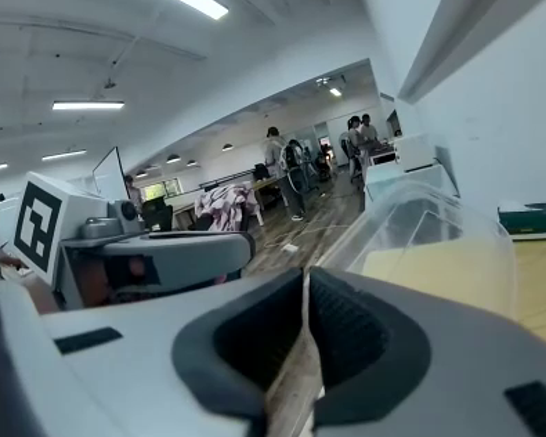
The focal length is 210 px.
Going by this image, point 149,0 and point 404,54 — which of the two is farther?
point 149,0

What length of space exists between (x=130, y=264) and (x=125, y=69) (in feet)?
15.252

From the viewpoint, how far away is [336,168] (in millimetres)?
5125

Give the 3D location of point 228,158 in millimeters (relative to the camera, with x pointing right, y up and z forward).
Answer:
(-1192, 1536, 5325)

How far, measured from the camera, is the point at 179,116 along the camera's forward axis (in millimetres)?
3809

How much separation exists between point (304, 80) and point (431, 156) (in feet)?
6.907

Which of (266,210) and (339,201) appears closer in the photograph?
(339,201)

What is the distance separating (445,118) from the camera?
991 mm

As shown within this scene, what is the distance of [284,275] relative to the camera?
105 mm

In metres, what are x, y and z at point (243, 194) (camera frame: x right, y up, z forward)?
(-0.177, 0.143, 1.270)

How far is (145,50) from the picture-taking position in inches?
100.03

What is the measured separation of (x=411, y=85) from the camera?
54.80 inches

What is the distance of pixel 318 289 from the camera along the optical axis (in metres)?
0.101

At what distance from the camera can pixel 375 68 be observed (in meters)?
1.976

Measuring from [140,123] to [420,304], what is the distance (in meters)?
5.984

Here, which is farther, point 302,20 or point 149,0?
point 302,20

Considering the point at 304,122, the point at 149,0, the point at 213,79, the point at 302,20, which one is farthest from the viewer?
the point at 304,122

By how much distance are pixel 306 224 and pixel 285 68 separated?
7.940ft

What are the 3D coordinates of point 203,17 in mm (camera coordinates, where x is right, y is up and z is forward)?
(-1121, 2722, 2060)

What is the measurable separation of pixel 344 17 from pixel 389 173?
2357 mm

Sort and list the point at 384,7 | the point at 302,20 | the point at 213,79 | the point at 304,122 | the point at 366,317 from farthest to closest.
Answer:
the point at 304,122, the point at 213,79, the point at 302,20, the point at 384,7, the point at 366,317

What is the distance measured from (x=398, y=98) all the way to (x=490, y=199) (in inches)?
76.69

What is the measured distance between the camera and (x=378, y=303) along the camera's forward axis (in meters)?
0.073
